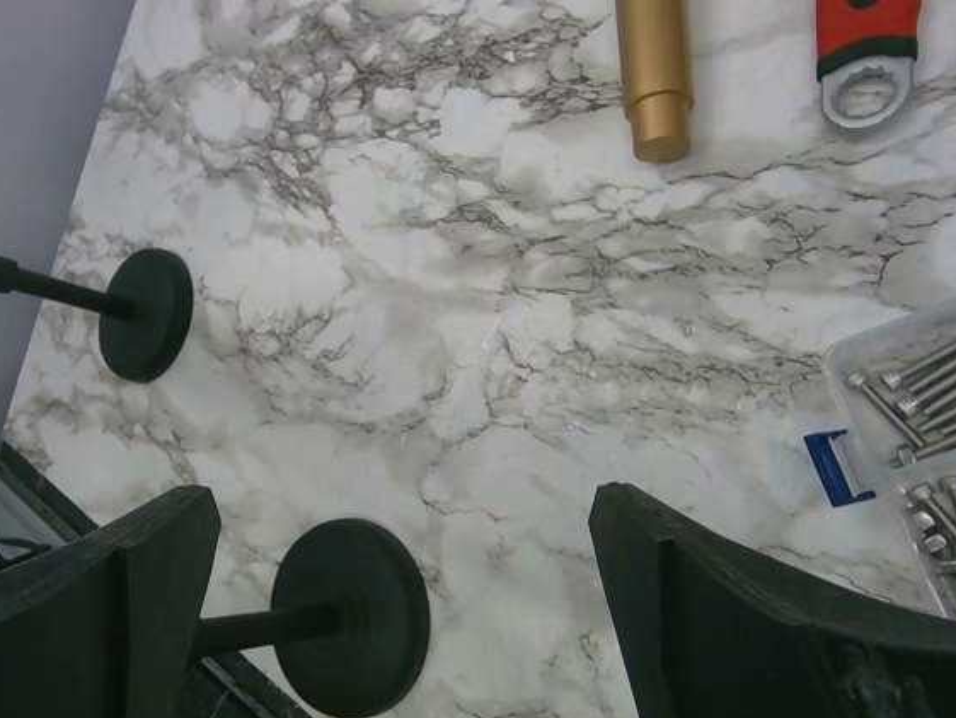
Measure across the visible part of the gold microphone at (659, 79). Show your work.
Physical size: about 3.0 cm
Edge pixels: (622, 83), (691, 77)
Apparent size = sqrt((691 - 622)^2 + (83 - 77)^2) = 69 px
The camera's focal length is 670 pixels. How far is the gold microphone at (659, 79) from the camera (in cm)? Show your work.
Distance = focal length * physical size / apparent size = 670 * 3.0 / 69 = 29.1 cm
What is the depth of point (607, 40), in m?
0.344
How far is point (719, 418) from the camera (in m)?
0.287
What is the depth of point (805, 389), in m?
0.271
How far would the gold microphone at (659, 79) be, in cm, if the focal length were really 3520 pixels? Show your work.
Distance = focal length * physical size / apparent size = 3520 * 3.0 / 69 = 153.0 cm
